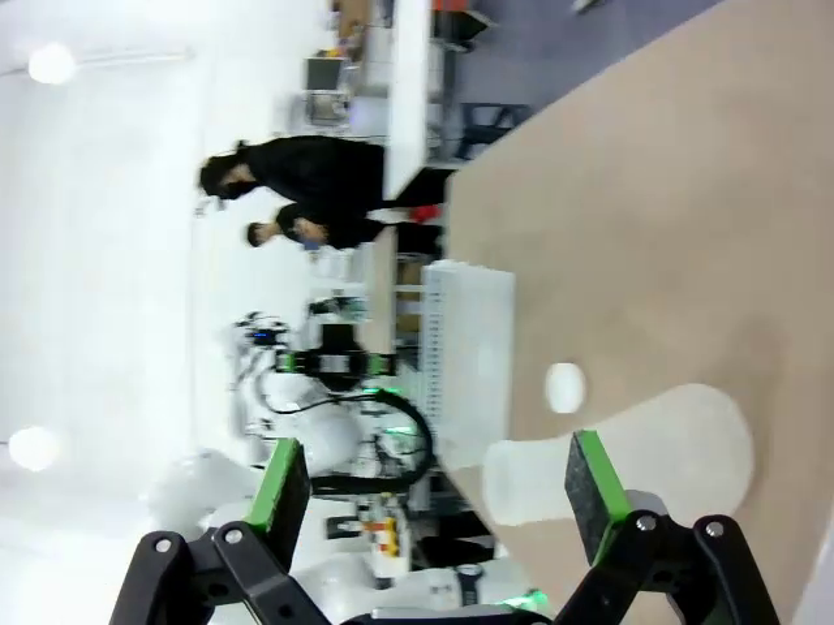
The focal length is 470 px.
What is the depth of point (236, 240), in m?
4.301
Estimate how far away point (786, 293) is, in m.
0.228
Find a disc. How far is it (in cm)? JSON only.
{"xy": [564, 384], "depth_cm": 47.9}
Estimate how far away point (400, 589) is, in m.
0.735
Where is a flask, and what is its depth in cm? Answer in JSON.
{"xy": [626, 449], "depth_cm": 24.3}
